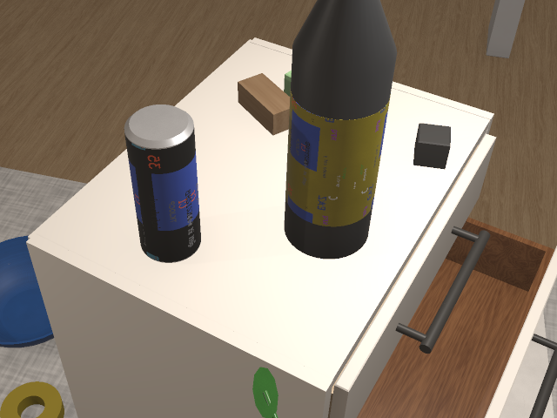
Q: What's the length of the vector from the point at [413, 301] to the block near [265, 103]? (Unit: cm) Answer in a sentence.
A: That's roughly 24.7 cm.
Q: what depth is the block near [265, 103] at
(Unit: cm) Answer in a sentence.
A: I'd estimate 77.1 cm.
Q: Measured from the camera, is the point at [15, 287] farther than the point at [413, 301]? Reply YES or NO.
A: YES.
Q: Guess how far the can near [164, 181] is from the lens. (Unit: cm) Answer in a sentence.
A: It's about 57.7 cm away.
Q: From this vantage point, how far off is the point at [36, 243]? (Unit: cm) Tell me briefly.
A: Maybe 65.7 cm.
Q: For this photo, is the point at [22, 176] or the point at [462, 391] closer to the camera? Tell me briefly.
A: The point at [462, 391], I think.
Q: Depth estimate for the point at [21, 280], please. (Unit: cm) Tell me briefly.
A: 103.4 cm, roughly.
